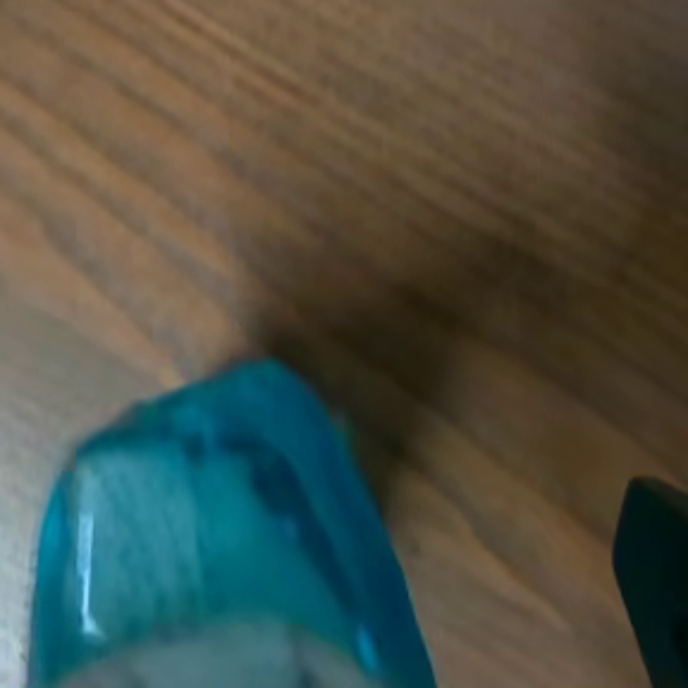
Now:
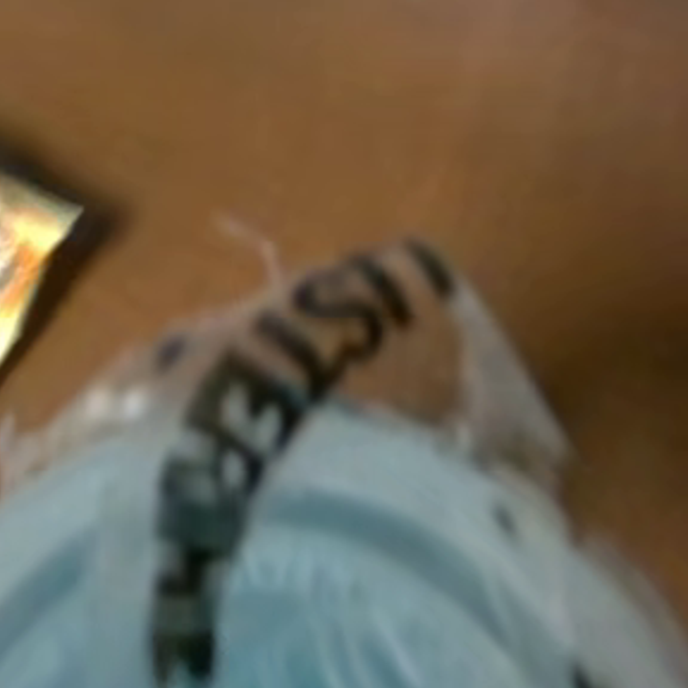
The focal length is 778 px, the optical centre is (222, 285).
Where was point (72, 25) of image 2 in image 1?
out of view
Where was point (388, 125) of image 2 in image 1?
out of view
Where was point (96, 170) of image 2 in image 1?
out of view
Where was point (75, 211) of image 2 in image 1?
out of view
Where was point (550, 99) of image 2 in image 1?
out of view
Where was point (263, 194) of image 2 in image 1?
out of view
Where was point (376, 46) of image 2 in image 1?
out of view
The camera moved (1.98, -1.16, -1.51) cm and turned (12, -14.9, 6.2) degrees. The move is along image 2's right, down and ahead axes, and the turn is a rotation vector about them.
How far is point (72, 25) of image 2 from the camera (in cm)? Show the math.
Same point in image 1: out of view, so can't triangulate
Depth ≈ 29.8 cm
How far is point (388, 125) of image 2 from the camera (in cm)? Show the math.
Same point in image 1: out of view, so can't triangulate
Depth ≈ 24.1 cm
